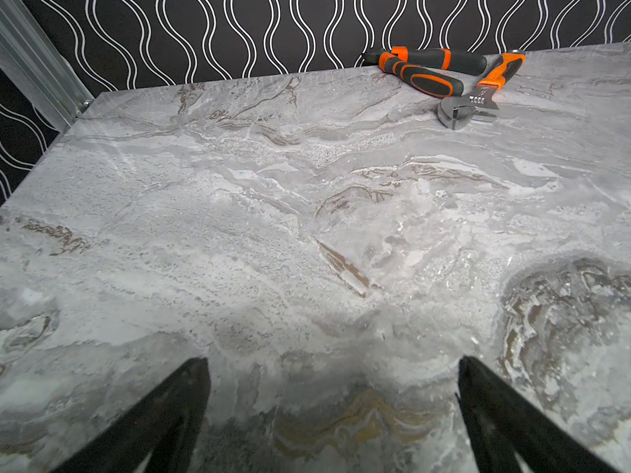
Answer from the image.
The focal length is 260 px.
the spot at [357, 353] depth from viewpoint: 0.149 m.
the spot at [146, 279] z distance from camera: 0.191 m.
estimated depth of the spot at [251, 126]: 0.291 m.
